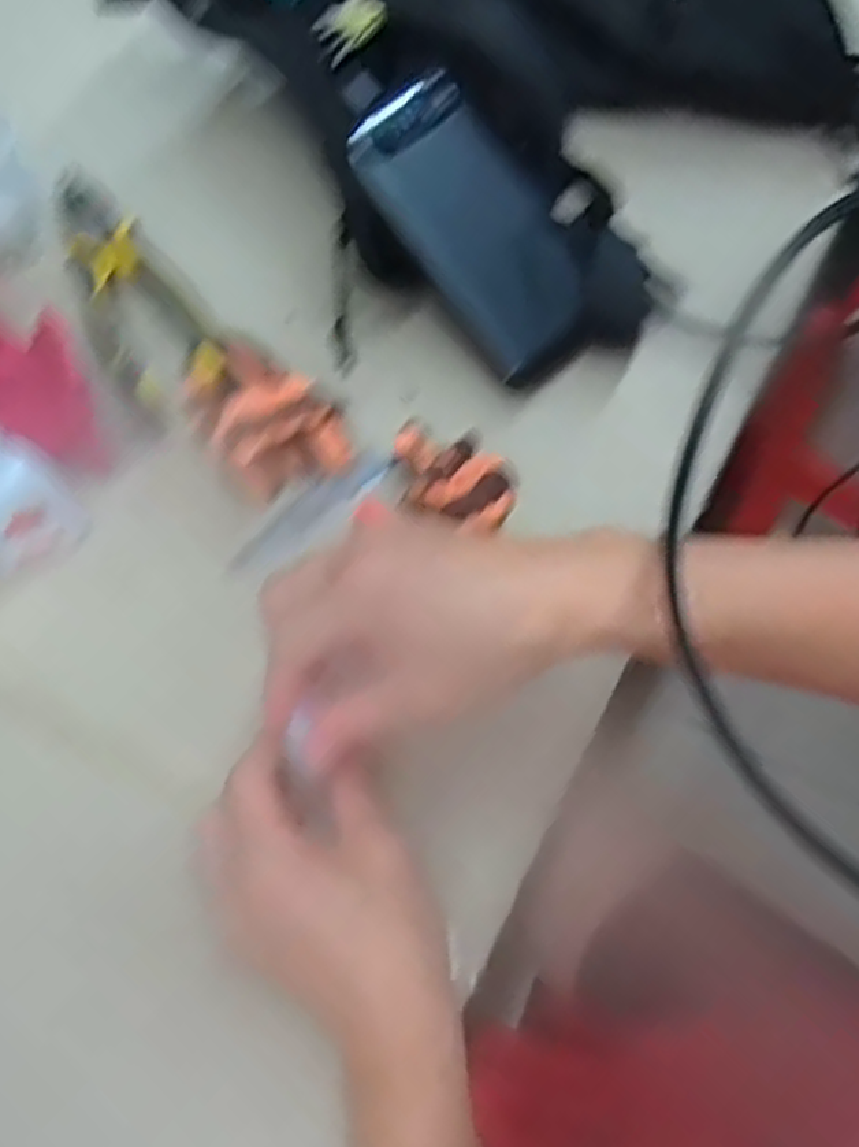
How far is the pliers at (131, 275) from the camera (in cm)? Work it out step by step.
Opposite edges: (60, 179), (221, 392)
Physical span across the line of sight ≈ 14.5 cm
Span in the image = √((221 - 60)² + (392 - 179)²) = 267 px
Focal length ≈ 990 px
Depth = focal length · physical span / span in the image = 990 · 14.5 / 267 = 53.8 cm
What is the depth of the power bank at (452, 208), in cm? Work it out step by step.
Opposite edges: (384, 96), (563, 357)
Physical span across the line of sight ≈ 16.0 cm
Span in the image = √((563 - 384)² + (357 - 96)²) = 316 px
Depth = focal length · physical span / span in the image = 990 · 16.0 / 316 = 50.1 cm
